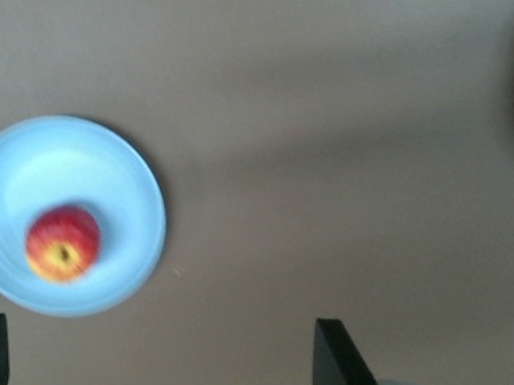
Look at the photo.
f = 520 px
If I want the fingers aimed exactly at the blue plate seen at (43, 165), how do I shift them without going forward?
=> Adjust 0.141 meters left and 0.017 meters up.
How much approach distance remains between the fingertips and the blue plate?
=> Estimated 0.357 meters.
The gripper tips — how far from the small red apple?
=> 0.327 meters in a straight line.
